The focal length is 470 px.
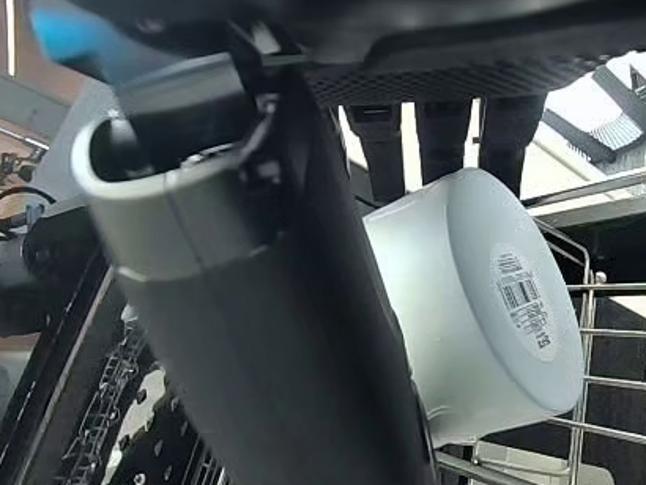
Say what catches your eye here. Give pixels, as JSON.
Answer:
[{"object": "cup", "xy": [492, 303]}]

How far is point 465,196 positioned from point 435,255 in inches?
0.81

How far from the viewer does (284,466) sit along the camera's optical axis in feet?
0.247

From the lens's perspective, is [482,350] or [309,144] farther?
[482,350]

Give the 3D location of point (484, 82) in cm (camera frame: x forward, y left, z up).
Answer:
(7.9, -2.8, 2.8)

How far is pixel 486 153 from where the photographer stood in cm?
13.6

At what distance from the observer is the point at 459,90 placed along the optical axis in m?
0.081

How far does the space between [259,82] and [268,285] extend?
1.01 inches

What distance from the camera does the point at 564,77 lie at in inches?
3.00

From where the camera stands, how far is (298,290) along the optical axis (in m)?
0.065

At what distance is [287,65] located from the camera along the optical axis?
63 mm

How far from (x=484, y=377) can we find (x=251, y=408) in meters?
0.052

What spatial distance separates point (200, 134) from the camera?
6.1cm

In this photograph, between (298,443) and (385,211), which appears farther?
(385,211)

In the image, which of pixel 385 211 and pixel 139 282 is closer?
pixel 139 282

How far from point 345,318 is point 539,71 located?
2.01 inches

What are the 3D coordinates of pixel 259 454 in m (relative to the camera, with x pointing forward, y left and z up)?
(0.074, 0.009, -0.031)

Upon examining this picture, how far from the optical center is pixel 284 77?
6.3 cm
